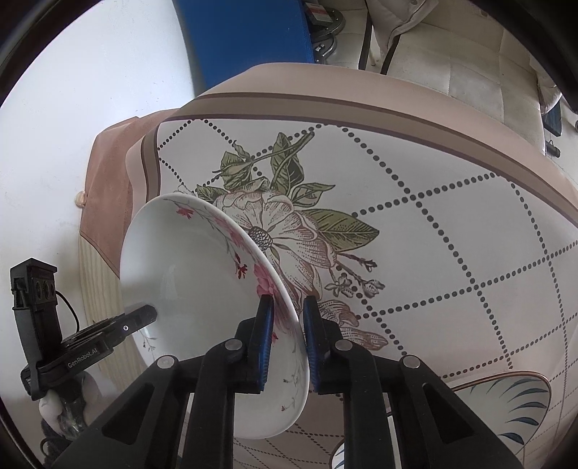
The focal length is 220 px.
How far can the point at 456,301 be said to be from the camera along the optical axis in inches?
3.71

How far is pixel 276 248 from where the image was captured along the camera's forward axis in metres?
0.139

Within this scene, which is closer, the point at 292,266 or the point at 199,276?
the point at 292,266

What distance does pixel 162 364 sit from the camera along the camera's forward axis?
0.208 ft

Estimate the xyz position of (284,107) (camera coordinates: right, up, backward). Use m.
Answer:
(-0.002, 0.090, -0.126)

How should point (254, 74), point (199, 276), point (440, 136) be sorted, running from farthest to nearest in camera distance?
point (199, 276), point (254, 74), point (440, 136)

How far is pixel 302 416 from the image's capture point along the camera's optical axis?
0.144 metres

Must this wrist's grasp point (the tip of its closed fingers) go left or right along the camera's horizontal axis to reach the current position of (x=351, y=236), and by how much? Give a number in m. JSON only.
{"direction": "right", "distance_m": 0.034}

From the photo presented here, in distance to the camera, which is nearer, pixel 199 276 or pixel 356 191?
pixel 356 191

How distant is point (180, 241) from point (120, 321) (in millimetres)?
112

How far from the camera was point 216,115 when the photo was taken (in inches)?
5.64

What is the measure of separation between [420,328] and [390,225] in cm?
6.2

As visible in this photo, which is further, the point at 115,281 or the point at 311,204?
the point at 115,281

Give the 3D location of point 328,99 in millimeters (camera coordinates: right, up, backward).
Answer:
(25, 90, -114)

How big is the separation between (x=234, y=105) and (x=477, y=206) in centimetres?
17.0

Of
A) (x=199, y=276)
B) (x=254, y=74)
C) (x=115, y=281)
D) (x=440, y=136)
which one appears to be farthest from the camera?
(x=115, y=281)

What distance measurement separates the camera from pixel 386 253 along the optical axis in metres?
0.111

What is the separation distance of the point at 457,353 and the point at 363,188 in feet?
0.379

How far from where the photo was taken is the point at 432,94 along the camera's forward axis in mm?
89

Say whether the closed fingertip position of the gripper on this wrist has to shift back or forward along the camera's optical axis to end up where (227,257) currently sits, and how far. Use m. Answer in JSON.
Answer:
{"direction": "forward", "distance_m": 0.019}

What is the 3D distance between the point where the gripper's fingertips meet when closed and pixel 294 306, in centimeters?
0.8

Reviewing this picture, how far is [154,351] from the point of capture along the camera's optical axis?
0.189m

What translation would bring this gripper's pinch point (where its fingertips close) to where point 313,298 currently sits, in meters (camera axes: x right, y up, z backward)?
(0.013, 0.009, 0.016)

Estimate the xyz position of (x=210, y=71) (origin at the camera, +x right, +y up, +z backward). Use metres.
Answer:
(-0.203, 0.461, -0.432)

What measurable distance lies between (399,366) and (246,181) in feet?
0.445

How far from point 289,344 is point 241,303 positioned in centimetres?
4.7

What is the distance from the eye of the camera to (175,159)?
169 mm
